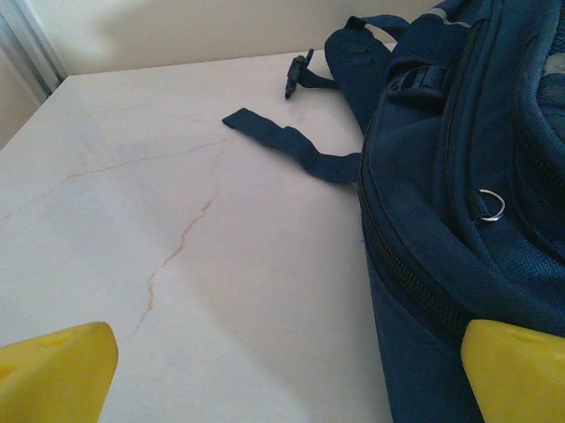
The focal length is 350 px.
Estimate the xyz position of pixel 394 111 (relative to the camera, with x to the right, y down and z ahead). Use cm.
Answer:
(6.4, -5.7, 20.0)

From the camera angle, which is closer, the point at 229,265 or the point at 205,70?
the point at 229,265

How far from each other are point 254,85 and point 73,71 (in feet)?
0.848

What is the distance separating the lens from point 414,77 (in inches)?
8.34

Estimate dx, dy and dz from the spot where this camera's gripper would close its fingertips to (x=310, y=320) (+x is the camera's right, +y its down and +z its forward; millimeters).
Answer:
(12, 21, 79)

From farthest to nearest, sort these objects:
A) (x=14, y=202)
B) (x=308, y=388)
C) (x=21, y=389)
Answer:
(x=14, y=202)
(x=308, y=388)
(x=21, y=389)

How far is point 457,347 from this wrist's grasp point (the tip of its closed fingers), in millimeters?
52

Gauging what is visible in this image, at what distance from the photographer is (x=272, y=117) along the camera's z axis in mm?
299

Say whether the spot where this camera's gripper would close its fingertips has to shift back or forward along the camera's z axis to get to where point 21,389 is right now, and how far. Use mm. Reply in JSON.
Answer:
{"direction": "back", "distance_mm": 30}

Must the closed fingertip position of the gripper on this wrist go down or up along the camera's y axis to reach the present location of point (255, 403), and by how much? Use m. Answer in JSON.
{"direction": "down", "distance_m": 0.050}

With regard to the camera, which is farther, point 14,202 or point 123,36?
point 123,36

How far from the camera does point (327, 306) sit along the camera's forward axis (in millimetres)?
177

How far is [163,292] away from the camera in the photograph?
0.631ft

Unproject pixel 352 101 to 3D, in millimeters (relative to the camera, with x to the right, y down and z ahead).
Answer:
(57, -88, 282)

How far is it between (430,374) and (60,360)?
10.5 cm

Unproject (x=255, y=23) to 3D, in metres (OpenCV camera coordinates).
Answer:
(-0.032, -0.214, 0.396)

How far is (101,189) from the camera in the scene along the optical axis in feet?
0.848

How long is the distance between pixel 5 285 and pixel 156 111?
0.191m

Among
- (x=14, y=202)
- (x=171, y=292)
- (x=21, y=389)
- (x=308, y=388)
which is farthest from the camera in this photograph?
(x=14, y=202)

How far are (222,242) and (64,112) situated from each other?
0.853ft

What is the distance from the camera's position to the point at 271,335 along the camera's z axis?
0.170m

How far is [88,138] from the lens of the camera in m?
0.309

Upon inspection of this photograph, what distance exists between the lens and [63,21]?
1.292ft

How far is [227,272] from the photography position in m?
0.197

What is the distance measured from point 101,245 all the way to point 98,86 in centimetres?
24.2

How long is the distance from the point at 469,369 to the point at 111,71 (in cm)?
48.5

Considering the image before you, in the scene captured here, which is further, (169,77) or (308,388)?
(169,77)
